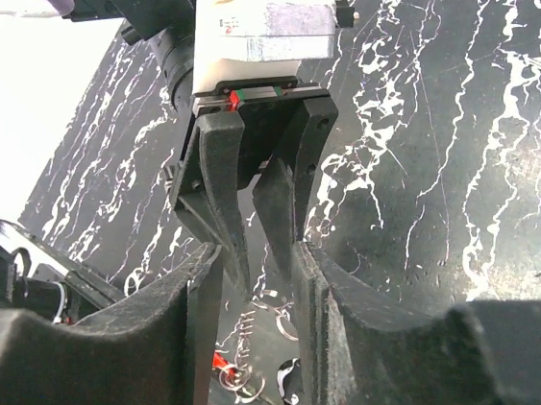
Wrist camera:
**How far back from the lens is the spot at pixel (x=282, y=304)? (Unit: cm) A rough figure will do. Number only.**
33

**Camera distance of the spot at pixel (x=375, y=30)? (Unit: cm) A rough figure will do. Number only.**
39

**The spot at pixel (x=232, y=54) nearer to the lens than the spot at pixel (x=328, y=315)? Answer yes or no.**
no

**Nearer to camera: the spot at pixel (x=426, y=1), or the spot at pixel (x=423, y=228)?**
spot at pixel (x=423, y=228)

**Next, the distance between the spot at pixel (x=232, y=54) and the spot at pixel (x=426, y=1). (Unit: cm) A rough figure will do. Number only.**
30

